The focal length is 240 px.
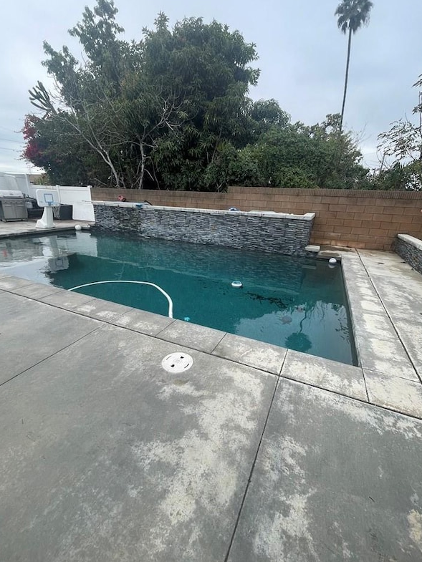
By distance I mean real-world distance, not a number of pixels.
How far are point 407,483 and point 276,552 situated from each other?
29.6 inches

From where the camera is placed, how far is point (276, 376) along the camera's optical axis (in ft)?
6.14

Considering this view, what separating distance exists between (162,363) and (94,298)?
1720mm

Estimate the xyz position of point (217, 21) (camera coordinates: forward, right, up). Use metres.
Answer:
(8.39, 0.23, 9.28)

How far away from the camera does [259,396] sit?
1685mm

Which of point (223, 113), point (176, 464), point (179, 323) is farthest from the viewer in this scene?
point (223, 113)

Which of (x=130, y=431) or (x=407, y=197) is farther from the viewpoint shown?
(x=407, y=197)

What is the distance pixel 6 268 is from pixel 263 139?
28.5 ft

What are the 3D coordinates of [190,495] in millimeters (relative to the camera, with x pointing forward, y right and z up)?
(1126, -92, -983)

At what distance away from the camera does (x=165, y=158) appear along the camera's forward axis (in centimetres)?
966

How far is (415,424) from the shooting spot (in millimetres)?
1517

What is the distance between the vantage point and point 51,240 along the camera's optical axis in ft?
25.2

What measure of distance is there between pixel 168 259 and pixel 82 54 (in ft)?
39.0

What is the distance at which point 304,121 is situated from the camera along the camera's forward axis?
1147 cm

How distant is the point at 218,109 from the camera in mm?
8616

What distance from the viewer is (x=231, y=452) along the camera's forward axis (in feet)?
4.36

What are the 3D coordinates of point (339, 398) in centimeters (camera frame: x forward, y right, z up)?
(169, 89, -81)

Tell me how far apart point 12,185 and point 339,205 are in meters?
14.4

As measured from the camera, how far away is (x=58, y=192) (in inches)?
434

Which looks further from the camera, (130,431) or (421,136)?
(421,136)

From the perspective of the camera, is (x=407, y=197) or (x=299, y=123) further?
(x=299, y=123)

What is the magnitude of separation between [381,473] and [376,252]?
21.6 ft

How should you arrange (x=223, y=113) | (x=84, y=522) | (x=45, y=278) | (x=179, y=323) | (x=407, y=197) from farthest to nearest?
(x=223, y=113) > (x=407, y=197) > (x=45, y=278) > (x=179, y=323) > (x=84, y=522)
